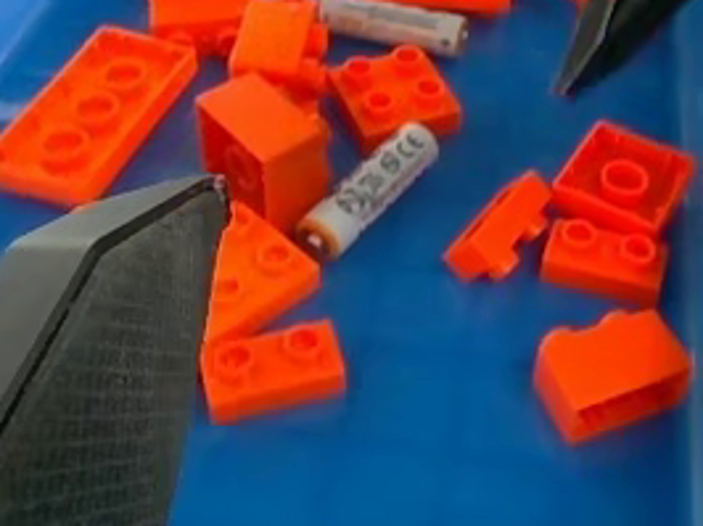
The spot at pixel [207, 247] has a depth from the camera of 0.099 meters.
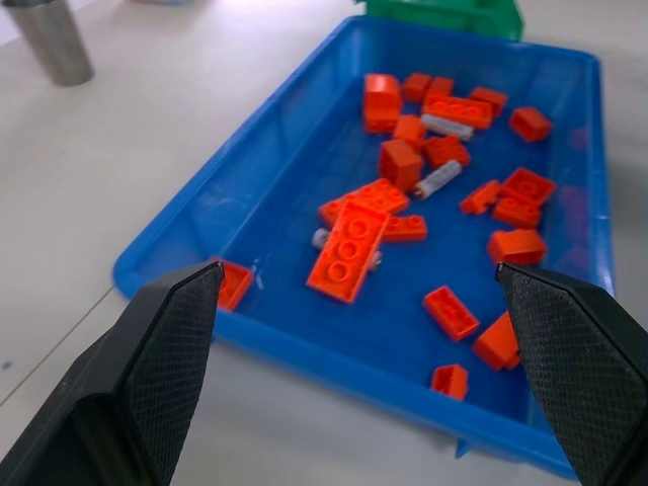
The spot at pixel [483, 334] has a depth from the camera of 0.215 meters.
